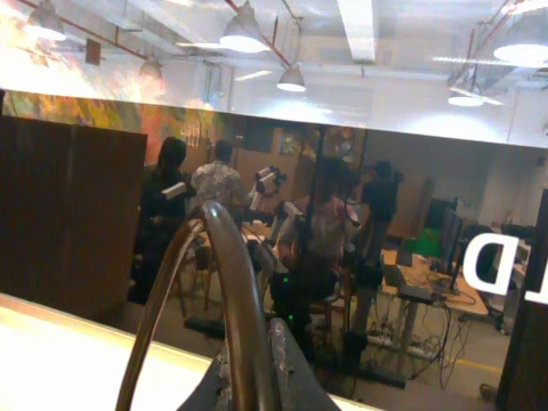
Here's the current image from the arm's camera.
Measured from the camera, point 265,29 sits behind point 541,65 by 84 millimetres.
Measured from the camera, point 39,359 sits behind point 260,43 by 121 millimetres.
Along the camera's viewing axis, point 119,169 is 697 millimetres out.
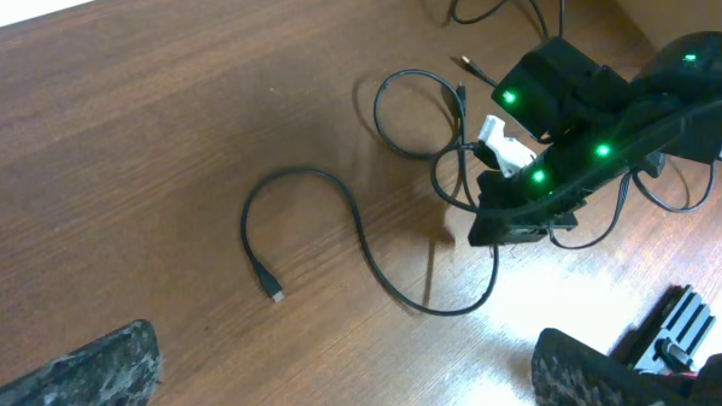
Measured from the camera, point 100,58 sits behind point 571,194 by 88 millimetres.
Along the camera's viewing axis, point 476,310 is 482 millimetres out.
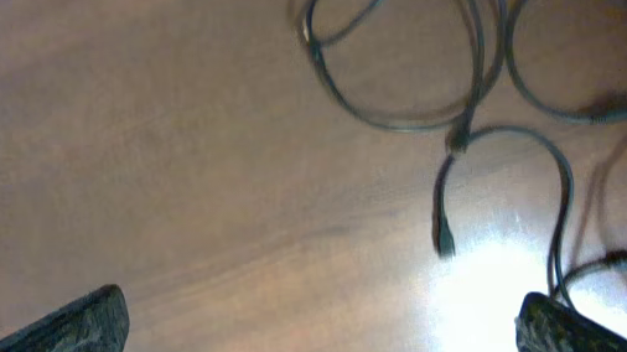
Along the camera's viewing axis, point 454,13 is 386 millimetres out.
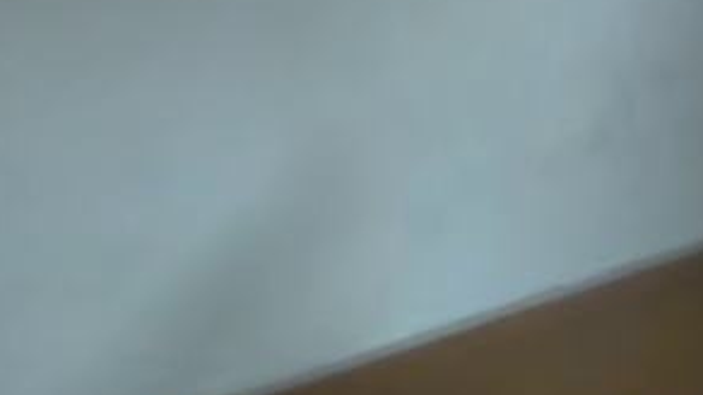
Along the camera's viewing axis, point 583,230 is 780 millimetres out.
